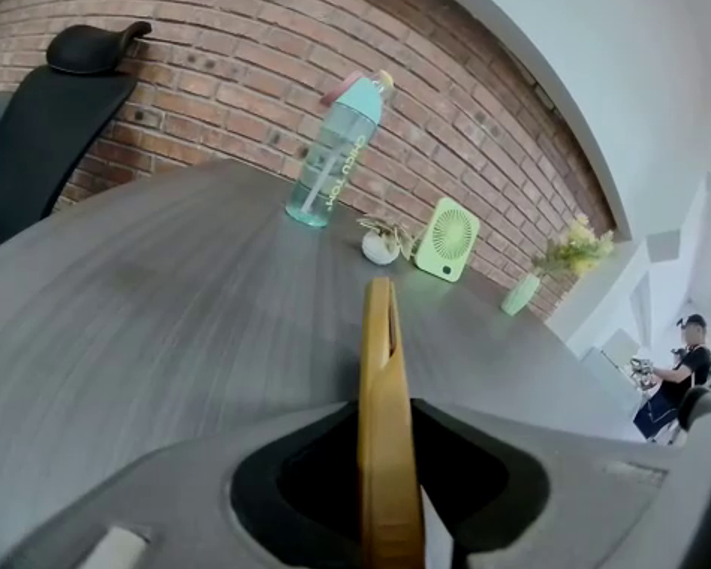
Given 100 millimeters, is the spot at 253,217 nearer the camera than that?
No.
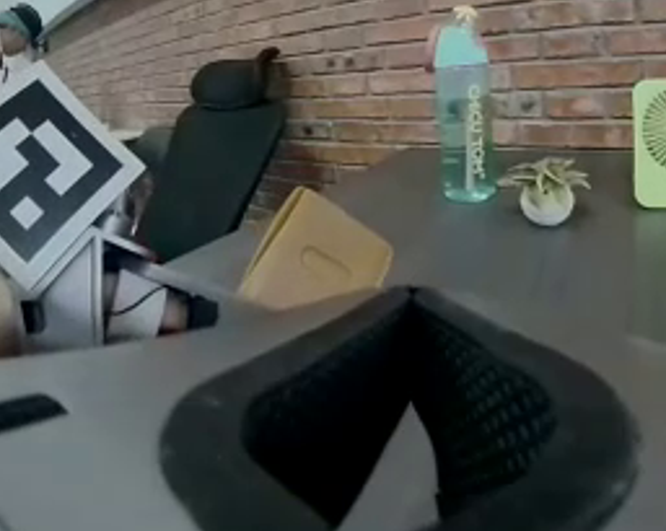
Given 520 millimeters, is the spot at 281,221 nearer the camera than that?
Yes.
